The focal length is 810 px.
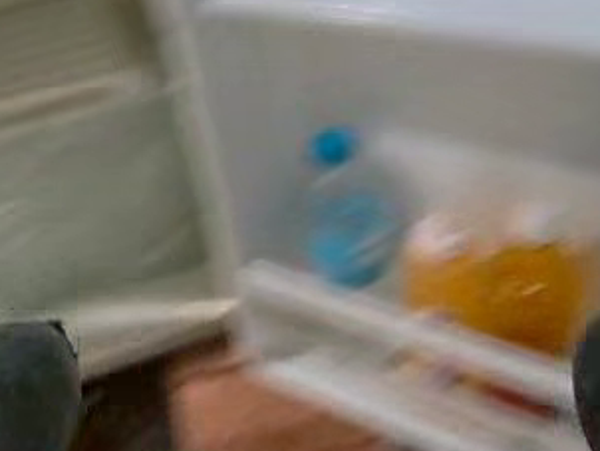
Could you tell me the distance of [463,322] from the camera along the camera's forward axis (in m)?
0.54

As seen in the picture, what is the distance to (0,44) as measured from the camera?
85.1cm

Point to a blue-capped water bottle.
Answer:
[348, 211]

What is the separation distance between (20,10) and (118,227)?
26.9 centimetres

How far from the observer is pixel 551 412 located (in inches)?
21.40

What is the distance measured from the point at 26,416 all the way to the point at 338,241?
20.46 inches

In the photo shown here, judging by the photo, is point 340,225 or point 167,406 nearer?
point 340,225

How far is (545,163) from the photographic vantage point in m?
0.50

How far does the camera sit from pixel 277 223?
0.63m

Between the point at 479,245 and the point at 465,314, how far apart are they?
0.166ft

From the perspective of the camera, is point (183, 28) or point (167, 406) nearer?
point (183, 28)

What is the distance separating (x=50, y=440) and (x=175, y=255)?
2.665 feet

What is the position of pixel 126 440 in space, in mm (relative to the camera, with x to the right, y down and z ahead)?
(-212, 263, 965)

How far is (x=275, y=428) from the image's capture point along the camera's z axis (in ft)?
2.65

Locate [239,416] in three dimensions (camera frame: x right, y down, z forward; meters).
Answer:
(-0.062, 0.197, 0.818)

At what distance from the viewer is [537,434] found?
554 mm

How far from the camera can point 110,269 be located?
2.873 ft
